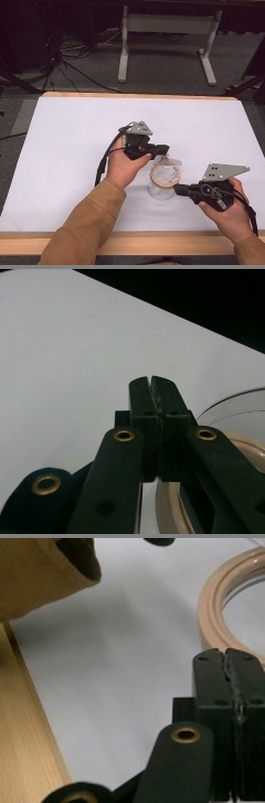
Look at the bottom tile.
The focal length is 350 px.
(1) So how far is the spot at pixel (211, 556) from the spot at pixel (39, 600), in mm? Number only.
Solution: 155
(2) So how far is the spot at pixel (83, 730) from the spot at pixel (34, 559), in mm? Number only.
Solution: 103
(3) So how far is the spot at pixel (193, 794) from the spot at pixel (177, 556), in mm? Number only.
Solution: 282
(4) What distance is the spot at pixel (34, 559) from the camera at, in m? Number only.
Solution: 0.200
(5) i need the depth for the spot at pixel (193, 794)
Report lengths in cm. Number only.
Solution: 5.5
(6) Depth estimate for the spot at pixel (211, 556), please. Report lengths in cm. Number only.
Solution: 29.6
